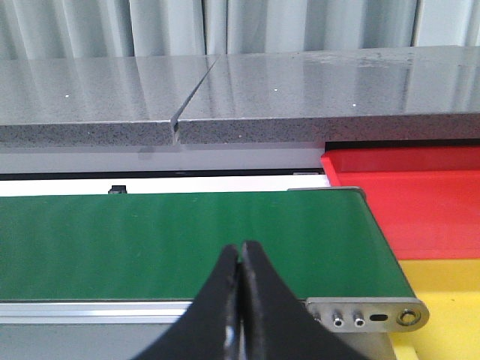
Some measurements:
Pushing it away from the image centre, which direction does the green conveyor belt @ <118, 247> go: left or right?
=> left
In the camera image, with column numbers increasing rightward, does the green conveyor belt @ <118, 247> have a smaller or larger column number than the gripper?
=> smaller
